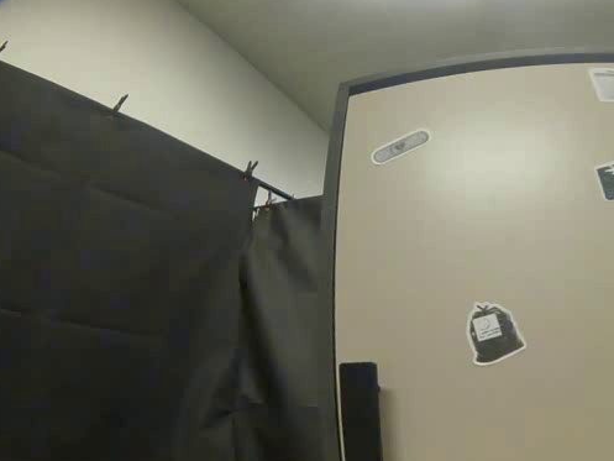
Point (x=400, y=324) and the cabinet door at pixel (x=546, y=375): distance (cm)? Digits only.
12
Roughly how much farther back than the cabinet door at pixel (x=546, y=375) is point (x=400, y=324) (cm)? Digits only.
8
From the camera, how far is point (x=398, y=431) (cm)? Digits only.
26
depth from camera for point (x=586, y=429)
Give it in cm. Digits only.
19
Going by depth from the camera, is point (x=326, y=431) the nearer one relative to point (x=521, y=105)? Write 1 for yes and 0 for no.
1
